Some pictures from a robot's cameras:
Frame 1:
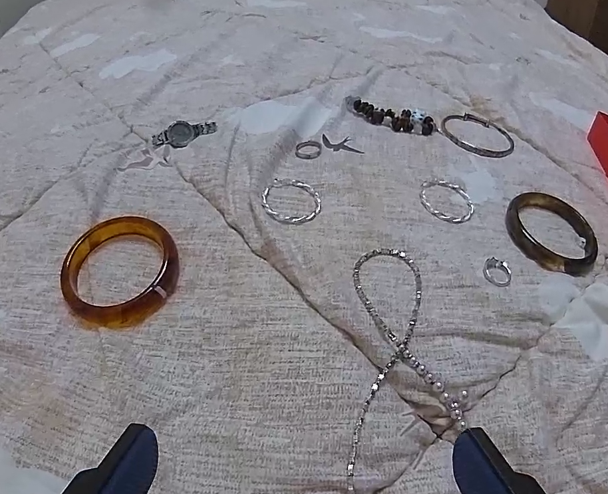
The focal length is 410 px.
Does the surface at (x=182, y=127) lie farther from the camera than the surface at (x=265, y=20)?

No.

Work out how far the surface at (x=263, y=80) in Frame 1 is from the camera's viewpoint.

Maybe 40.0 centimetres.

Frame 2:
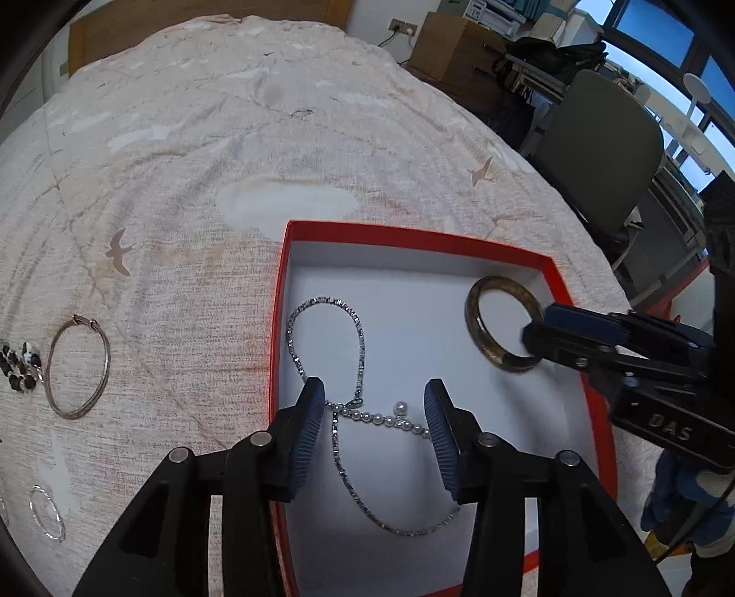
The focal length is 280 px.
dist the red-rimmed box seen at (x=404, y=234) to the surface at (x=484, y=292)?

That's roughly 8.0 centimetres.

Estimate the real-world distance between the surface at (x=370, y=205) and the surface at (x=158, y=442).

22.0 centimetres or so.

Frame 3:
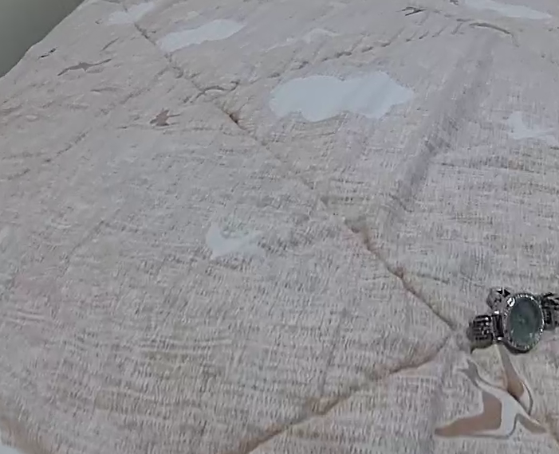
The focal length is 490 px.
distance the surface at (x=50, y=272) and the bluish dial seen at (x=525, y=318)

Roughly 22.9 centimetres.

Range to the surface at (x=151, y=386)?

Roughly 17.8 centimetres from the viewpoint.

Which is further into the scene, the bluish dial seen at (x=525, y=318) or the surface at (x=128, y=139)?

The surface at (x=128, y=139) is deeper.

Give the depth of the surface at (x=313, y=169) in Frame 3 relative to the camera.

28.1 centimetres or so.

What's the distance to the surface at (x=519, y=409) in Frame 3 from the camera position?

The surface at (x=519, y=409) in Frame 3 sits about 14.9 centimetres away.

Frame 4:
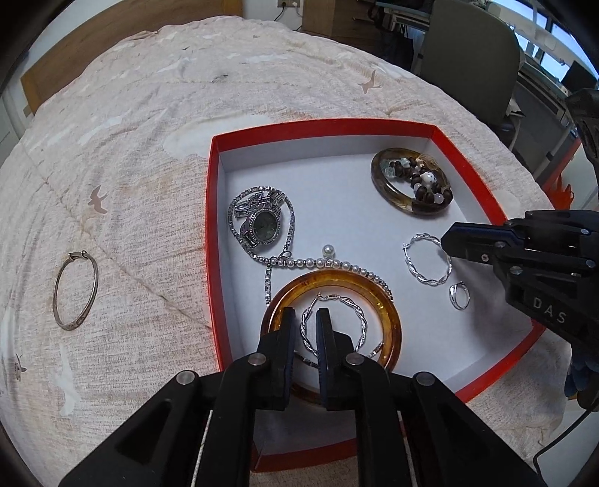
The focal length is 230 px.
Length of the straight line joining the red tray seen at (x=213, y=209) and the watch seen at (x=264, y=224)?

I get 3.3 centimetres.

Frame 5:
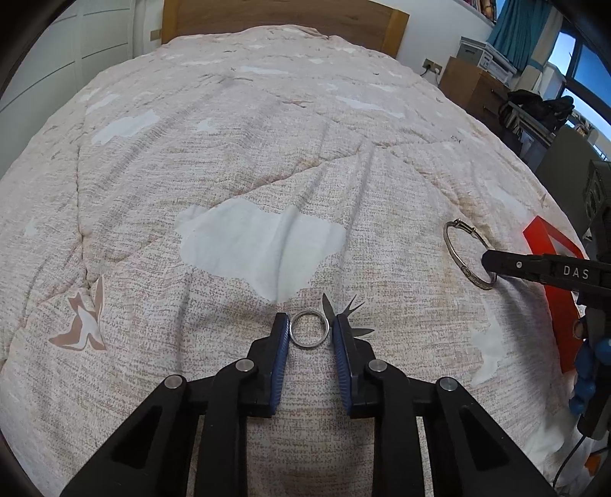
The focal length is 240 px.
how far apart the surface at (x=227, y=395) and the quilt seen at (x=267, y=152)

~17.5 centimetres

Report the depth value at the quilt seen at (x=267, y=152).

About 17.7 centimetres from the camera.

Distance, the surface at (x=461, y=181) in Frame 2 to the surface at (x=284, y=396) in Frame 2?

Roughly 28.3 centimetres.

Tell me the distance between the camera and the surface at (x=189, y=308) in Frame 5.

Roughly 9.8 centimetres from the viewpoint.

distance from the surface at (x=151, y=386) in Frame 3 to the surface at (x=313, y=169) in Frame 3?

My estimate is 15.5 centimetres.

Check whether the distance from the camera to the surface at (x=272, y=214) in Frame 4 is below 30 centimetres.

Yes.

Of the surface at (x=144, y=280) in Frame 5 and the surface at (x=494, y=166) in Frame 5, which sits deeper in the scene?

the surface at (x=494, y=166) in Frame 5

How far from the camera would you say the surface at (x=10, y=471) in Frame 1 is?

The surface at (x=10, y=471) in Frame 1 sits about 14.5 centimetres away.

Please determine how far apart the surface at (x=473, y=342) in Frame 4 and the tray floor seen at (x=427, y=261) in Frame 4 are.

About 7.0 centimetres apart.

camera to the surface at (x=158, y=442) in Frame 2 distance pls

I'd estimate 10.3 centimetres.

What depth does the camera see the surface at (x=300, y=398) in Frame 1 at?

It's about 18.4 centimetres away.

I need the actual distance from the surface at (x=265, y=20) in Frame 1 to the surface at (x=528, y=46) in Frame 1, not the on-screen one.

Around 49.7 centimetres.

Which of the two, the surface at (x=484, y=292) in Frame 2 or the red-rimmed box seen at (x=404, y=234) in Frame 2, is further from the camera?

Farther: the surface at (x=484, y=292) in Frame 2

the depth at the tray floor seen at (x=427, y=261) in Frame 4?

14.8 centimetres or so.

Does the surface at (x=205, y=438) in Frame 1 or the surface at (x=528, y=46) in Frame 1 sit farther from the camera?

The more distant is the surface at (x=528, y=46) in Frame 1.

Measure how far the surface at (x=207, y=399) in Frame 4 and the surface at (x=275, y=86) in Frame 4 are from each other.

roughly 34.1 centimetres

